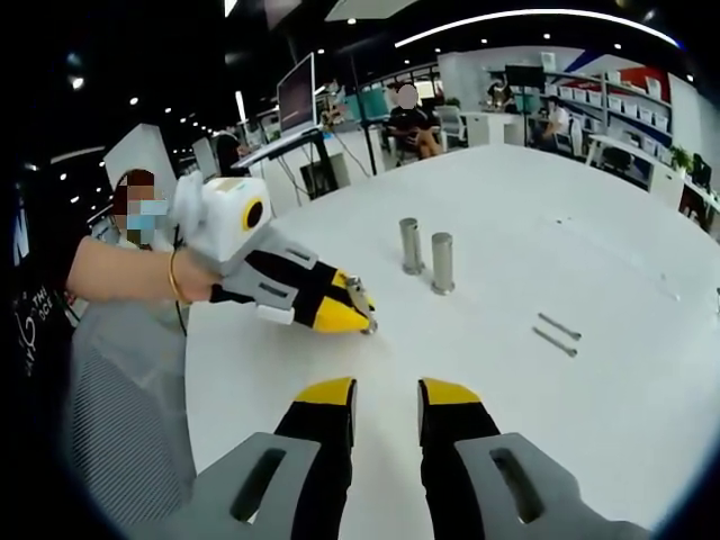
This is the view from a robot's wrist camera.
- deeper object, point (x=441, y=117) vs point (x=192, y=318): point (x=441, y=117)
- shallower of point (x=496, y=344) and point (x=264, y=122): point (x=496, y=344)
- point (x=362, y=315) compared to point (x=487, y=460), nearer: point (x=487, y=460)
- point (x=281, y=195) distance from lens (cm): 179.8
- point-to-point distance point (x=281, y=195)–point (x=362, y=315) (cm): 189.9
